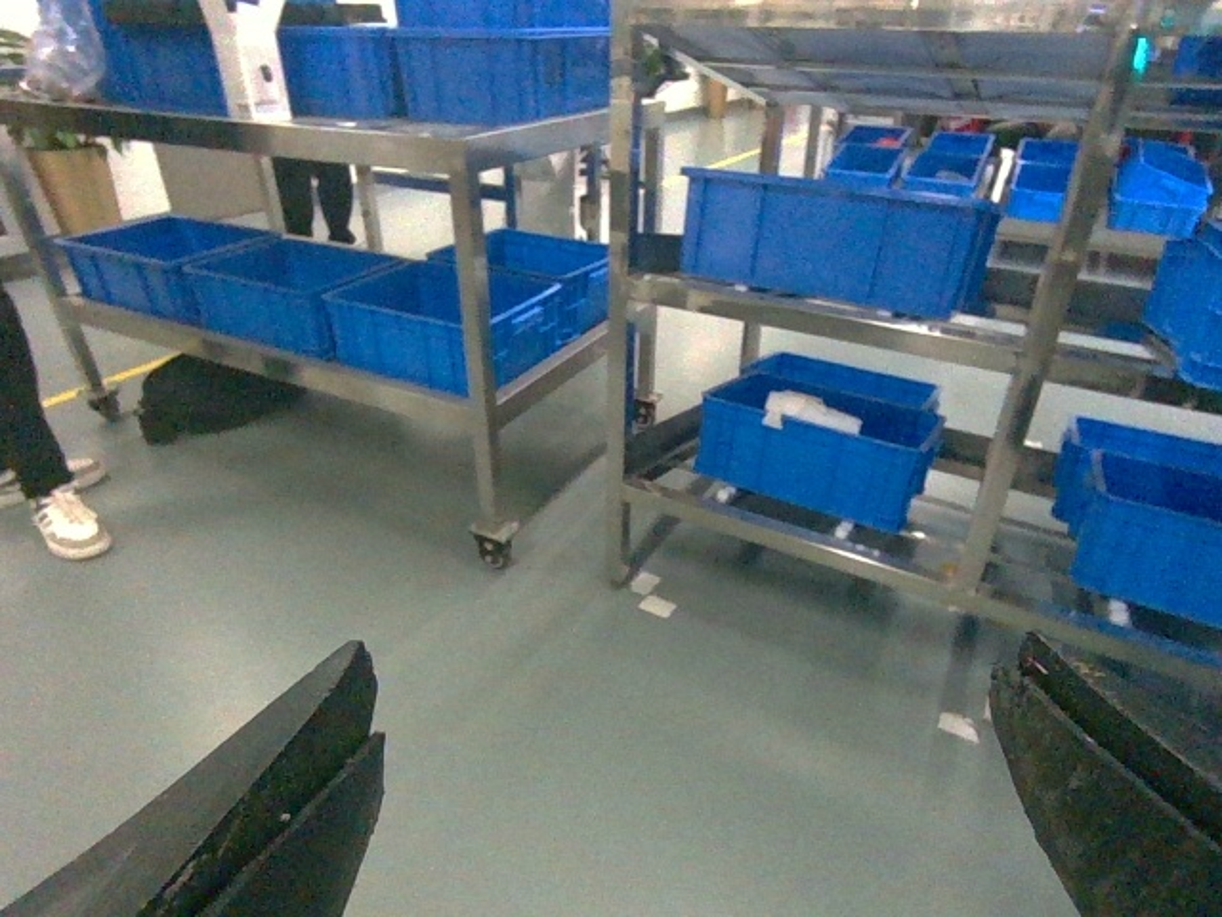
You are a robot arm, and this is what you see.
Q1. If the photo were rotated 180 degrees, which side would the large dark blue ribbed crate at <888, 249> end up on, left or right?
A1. Left

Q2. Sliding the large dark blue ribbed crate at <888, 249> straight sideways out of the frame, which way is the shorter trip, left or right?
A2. Right

